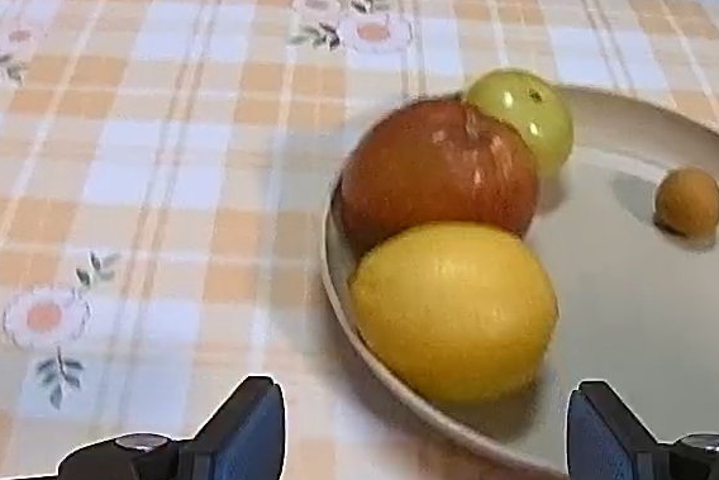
Q1. Is the yellow lemon narrow enough for the robot's fingers, which open to 3in?
A1. Yes.

Q2. hey, quick one: which side does the green apple need to scoot toward to be centred horizontally in the picture?
A2. Left.

Q3. Vertically in the frame, which direction is the yellow lemon from the green apple: down or up?
A3. Down.

